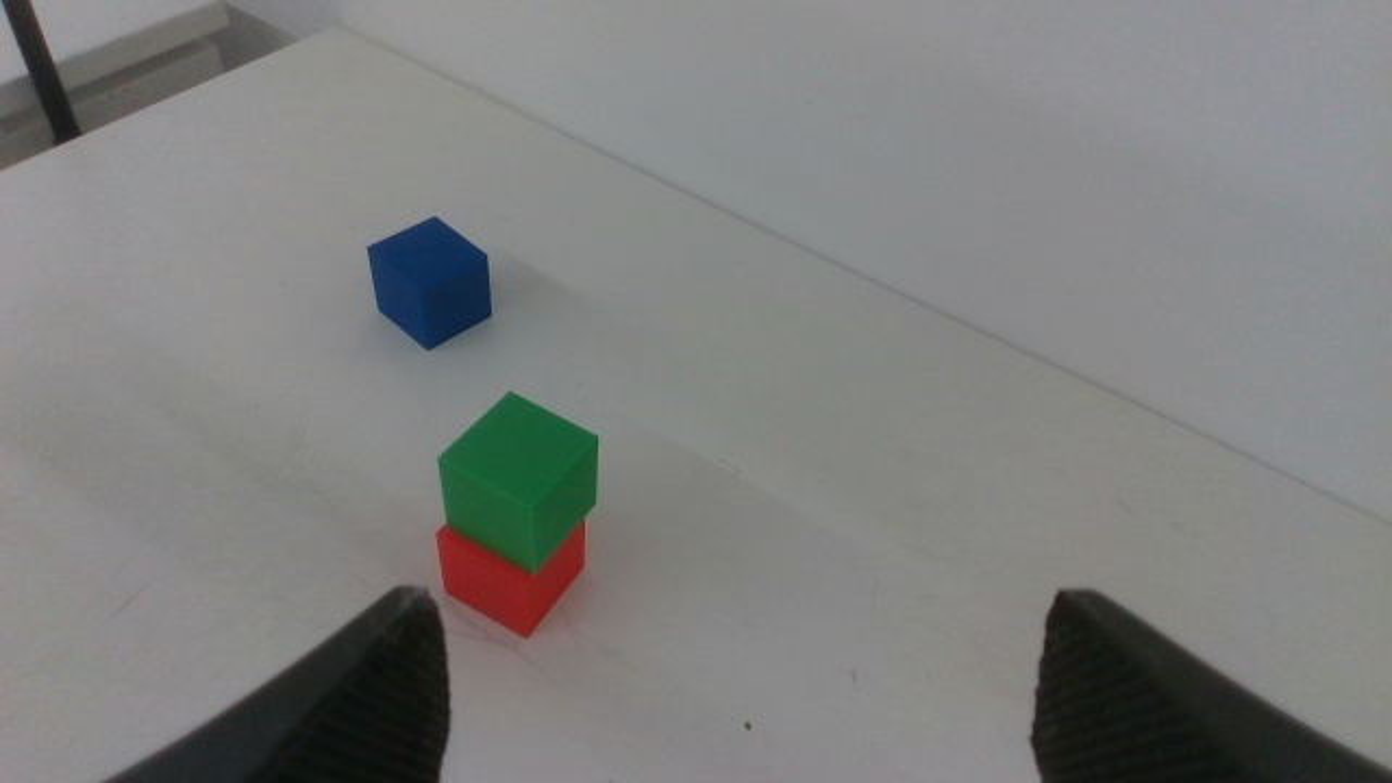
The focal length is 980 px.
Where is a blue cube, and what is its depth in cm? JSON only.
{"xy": [427, 262], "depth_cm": 60.6}
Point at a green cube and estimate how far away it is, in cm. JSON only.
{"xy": [518, 466], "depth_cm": 42.9}
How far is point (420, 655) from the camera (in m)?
0.105
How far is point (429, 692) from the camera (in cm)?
10.8
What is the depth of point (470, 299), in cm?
62.6
